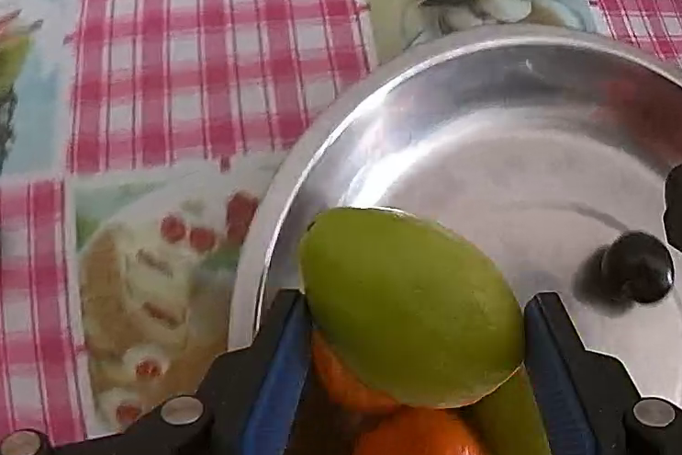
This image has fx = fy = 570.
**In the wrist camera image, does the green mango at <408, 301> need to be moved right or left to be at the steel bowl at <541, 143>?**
right

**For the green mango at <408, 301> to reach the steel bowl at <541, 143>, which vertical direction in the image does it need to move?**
up

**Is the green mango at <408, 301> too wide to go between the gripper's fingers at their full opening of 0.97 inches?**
yep

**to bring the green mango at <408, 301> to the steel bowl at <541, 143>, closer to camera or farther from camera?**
farther

